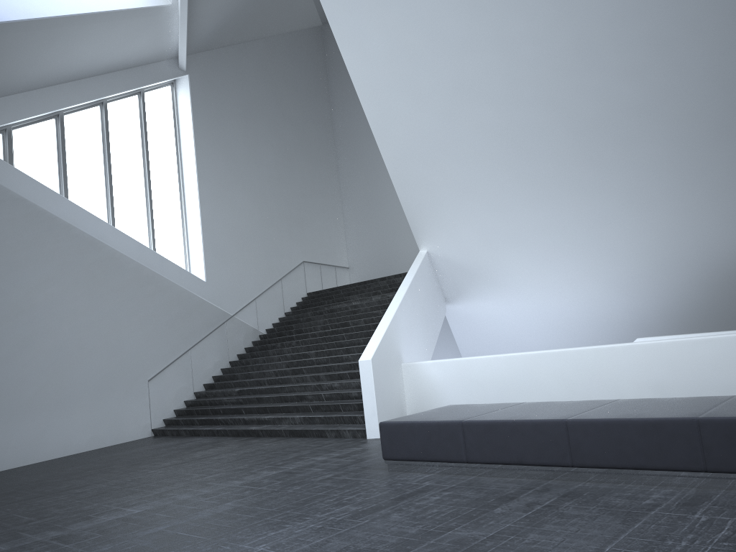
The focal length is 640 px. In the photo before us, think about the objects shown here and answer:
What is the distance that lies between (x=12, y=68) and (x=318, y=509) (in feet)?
34.7

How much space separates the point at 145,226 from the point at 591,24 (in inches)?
460

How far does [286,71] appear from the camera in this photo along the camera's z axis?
74.9 feet

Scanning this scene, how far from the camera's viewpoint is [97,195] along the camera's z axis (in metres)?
15.0

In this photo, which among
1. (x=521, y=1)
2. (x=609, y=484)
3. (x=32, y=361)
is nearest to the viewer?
(x=609, y=484)

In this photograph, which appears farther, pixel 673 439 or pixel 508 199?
pixel 508 199

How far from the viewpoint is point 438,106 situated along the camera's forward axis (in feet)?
38.6

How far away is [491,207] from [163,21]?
8.92 metres

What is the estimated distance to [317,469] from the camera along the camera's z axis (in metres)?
7.99

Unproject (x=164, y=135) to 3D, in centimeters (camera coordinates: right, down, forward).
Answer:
(-557, -384, 1743)

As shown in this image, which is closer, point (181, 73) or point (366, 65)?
point (366, 65)

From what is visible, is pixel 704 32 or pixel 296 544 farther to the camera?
pixel 704 32

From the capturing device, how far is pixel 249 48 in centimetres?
2083

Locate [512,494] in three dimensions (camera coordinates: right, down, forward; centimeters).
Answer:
(128, 194, 566)

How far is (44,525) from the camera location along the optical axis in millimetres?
6565

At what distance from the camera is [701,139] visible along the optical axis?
378 inches

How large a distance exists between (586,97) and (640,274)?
173 inches

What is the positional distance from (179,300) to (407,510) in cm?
1185

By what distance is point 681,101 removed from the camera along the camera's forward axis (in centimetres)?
928

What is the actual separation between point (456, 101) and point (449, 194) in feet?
8.69

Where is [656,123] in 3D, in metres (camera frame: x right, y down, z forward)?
(4.43, -2.34, 9.78)

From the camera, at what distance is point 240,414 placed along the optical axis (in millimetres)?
13726

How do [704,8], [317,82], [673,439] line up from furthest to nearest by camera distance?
[317,82] → [704,8] → [673,439]
